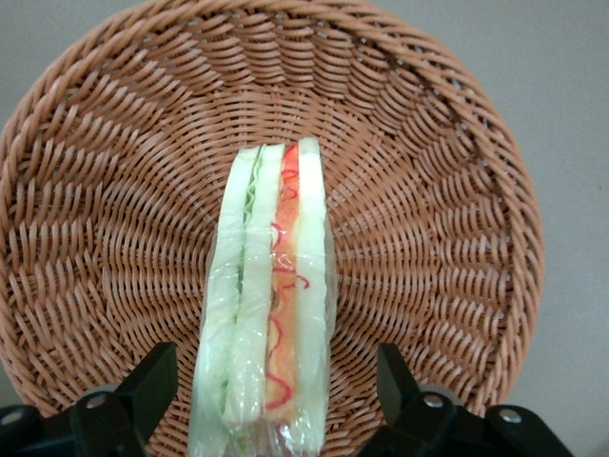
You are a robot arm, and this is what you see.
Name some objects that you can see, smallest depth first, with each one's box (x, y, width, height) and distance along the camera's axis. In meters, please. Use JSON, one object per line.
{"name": "wrapped sandwich", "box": [188, 138, 148, 319], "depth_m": 0.128}
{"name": "brown wicker basket", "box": [0, 0, 542, 456], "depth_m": 0.223}

